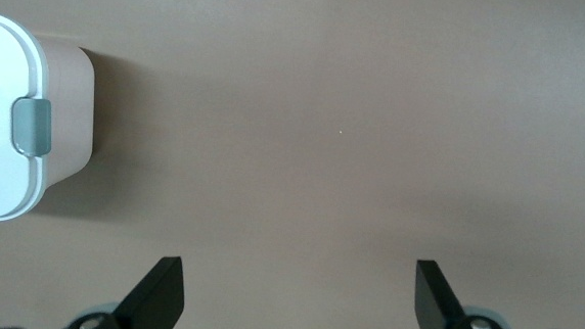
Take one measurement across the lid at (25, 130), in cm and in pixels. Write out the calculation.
True size ≈ 19.7 cm
Endpoints: (25, 31), (25, 212)
Apparent size = 212 − 31 = 181 px
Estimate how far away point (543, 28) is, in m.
0.549
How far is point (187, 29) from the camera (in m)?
0.565
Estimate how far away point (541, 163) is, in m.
0.576
